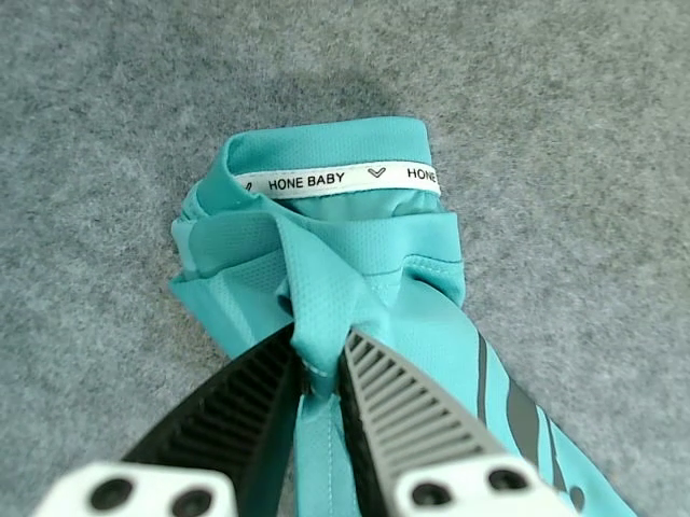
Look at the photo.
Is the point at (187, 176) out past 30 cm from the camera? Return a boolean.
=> False
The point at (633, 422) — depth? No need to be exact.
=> Roughly 19 cm from the viewpoint.
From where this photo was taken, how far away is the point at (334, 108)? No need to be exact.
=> That's 17 cm.
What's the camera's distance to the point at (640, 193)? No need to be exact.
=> It's 18 cm away.
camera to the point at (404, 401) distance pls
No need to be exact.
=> Depth: 10 cm.
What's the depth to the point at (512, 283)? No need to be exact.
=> Looks like 18 cm.
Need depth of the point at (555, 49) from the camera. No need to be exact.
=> Its depth is about 17 cm.
